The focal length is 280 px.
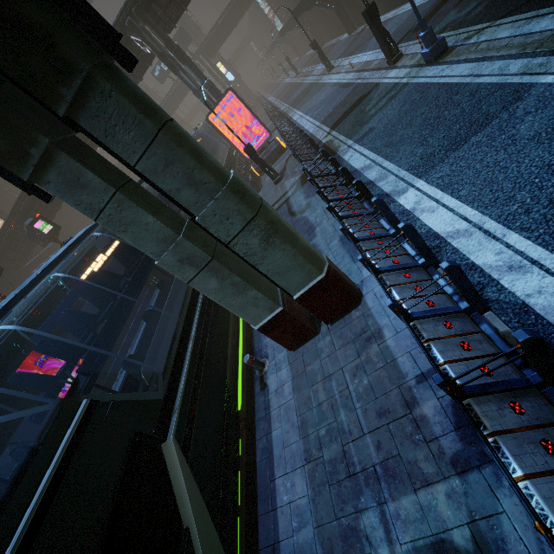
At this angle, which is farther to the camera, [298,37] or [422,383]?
[298,37]

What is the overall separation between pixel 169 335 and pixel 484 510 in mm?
5559

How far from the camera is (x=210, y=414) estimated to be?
5.71m

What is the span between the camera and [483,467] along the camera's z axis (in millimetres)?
3168

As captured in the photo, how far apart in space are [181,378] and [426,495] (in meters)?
4.41

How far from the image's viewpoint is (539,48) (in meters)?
6.40

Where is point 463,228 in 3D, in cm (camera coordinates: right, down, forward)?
(348, -91, 516)

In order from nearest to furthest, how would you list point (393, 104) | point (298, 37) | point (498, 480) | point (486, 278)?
1. point (498, 480)
2. point (486, 278)
3. point (393, 104)
4. point (298, 37)

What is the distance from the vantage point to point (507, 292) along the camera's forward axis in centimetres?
402

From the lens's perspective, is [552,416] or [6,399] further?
[6,399]

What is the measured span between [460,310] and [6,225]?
34.1 m

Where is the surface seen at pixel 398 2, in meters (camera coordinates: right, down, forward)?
(8.00, -18.08, 18.22)

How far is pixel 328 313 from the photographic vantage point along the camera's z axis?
19.4 ft

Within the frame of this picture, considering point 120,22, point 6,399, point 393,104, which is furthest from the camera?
point 6,399

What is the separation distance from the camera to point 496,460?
7.48ft

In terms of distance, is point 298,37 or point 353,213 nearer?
point 353,213

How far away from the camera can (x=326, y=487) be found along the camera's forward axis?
169 inches

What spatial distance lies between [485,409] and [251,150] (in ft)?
46.7

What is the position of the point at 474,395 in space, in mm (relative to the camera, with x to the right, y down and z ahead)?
(2131, 1273, 2984)

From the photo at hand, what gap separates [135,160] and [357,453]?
5452mm

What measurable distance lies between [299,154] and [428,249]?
969 cm

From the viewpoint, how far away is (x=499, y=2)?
903 cm

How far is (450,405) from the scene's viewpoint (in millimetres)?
3734
